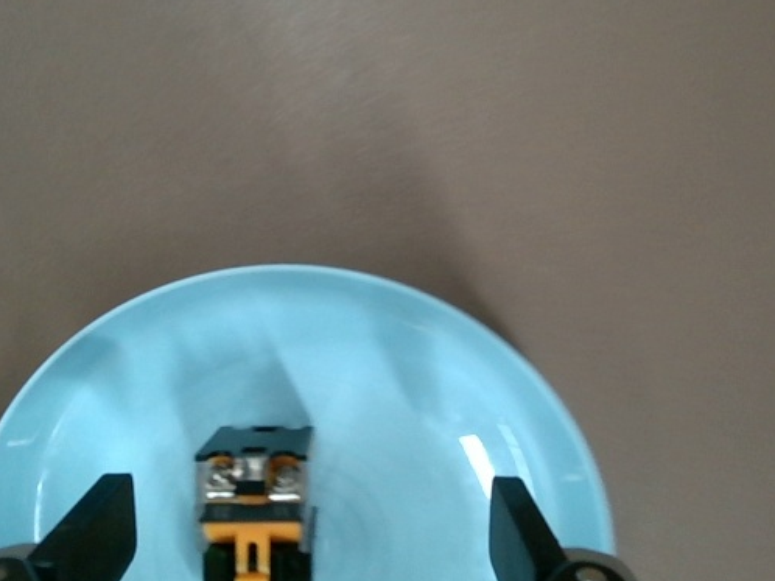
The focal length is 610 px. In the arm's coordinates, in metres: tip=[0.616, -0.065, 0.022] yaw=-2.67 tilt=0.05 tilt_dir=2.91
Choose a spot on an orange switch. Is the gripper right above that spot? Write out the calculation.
Orange switch: pixel (255, 530)
Where the gripper would land: (312, 509)
Error right in the image ≈ -0.014 m
Error up in the image ≈ 0.001 m
Image right, in the arm's axes = (cos(yaw), sin(yaw)) = (cos(-2.67), sin(-2.67)) = (-0.891, -0.454)
Image up, in the arm's axes = (-sin(yaw), cos(yaw)) = (0.454, -0.891)
Move = error right × image right + error up × image up = -0.014 × (-0.891, -0.454) + 0.001 × (0.454, -0.891) = (0.013, 0.005) m
New position = tip + move = (0.616, -0.065) + (0.013, 0.005) = (0.629, -0.060) m
Length of the move = √(0.013² + 0.005²) = 0.014 m
Lined up (within 0.02 m)? 0.014 < 0.02, so yes
